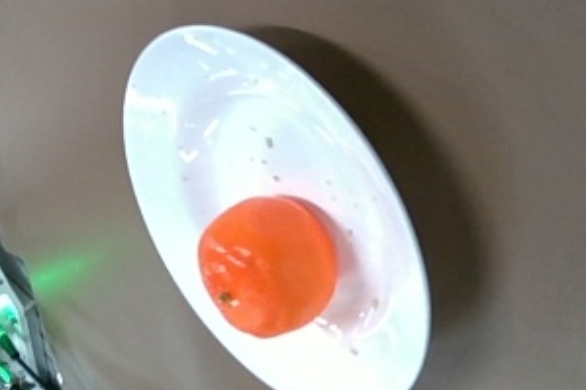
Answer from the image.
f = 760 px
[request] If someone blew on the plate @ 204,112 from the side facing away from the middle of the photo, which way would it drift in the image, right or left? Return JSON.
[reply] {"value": "right"}
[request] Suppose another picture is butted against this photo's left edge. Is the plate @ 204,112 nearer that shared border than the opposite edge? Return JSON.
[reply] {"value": "yes"}
